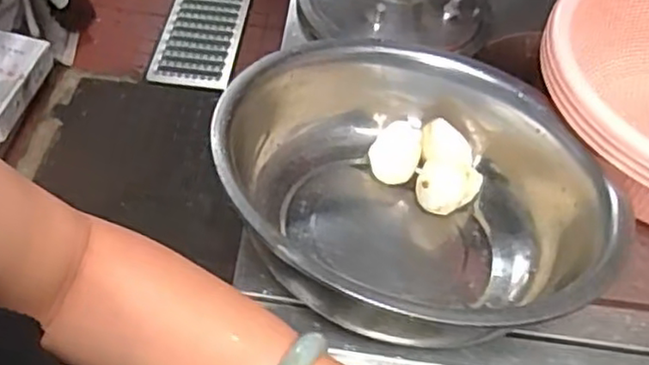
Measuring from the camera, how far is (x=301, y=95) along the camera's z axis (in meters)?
0.75

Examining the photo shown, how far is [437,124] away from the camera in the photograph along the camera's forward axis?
755 mm

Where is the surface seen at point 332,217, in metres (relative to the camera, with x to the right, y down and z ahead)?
(0.006, 0.036, 0.718)

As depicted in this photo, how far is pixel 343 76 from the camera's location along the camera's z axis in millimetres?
776

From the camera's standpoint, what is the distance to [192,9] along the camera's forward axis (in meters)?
2.10

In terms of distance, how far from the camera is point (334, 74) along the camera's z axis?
0.77 metres

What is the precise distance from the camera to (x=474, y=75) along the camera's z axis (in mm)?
764

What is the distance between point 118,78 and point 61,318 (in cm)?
163.9

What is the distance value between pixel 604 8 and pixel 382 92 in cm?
27.7

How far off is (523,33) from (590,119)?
11.04 inches

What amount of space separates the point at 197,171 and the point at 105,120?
11.28 inches

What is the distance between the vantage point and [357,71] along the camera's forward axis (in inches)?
30.65

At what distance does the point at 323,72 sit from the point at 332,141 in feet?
0.26

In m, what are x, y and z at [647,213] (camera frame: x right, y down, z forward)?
(0.325, 0.029, 0.726)

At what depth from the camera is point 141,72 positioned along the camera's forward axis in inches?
75.63

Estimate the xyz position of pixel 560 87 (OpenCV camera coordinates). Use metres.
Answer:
(0.232, -0.096, 0.695)

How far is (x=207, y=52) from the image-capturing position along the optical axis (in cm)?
198.6
